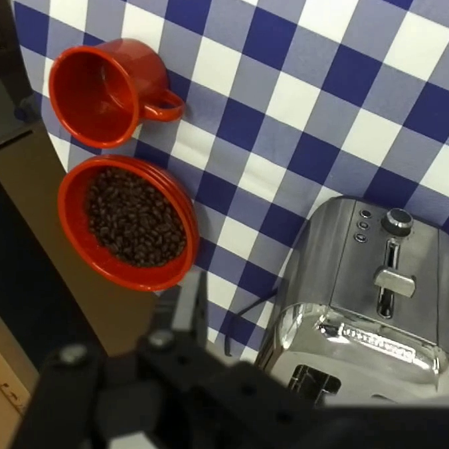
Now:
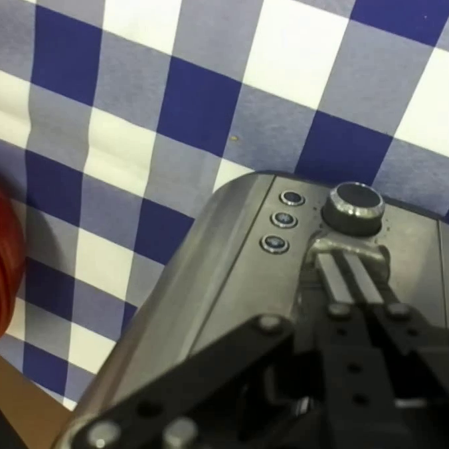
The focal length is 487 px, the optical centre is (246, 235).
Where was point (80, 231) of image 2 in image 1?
[226, 218]
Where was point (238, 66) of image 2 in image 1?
[339, 141]
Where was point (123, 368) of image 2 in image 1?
[302, 289]
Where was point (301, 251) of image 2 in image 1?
[373, 242]
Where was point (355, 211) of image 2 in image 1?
[398, 224]
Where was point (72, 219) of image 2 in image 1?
[223, 211]
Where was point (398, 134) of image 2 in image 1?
[421, 182]
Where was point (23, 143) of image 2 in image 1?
[203, 167]
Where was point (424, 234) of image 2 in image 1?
[431, 236]
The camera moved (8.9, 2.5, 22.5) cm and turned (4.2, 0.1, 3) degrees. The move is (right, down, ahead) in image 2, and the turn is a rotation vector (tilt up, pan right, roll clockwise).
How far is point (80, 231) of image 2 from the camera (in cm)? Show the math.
Same point in image 1: (226, 218)
Lens distortion: small
With the camera's turn undone = (226, 218) rotated by (-4.2, -0.1, -3) degrees = (225, 255)
Shift in x = 225 - 80 = 145 px
Pixels from centre = 225 - 246 = -21 px
Depth = (focal length × move right - pixels from centre × move ahead) / shift = (487 × 8.9 - (-21) × 22.5) / 145 = (4334.3 - (-472.5)) / 145 = 4806.8 / 145 = 33.2 cm
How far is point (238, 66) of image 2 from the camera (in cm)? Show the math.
Same point in image 1: (339, 141)
Lens distortion: small
With the camera's turn undone = (339, 141) rotated by (-4.2, -0.1, -3) degrees = (333, 173)
Shift in y = 173 - 66 = 107 px
Pixels from centre = 173 - 235 = -62 px
Depth = (focal length × move down - pixels from centre × move ahead) / shift = (487 × 2.5 - (-62) × 22.5) / 107 = (1217.5 - (-1395)) / 107 = 2612.5 / 107 = 24.4 cm
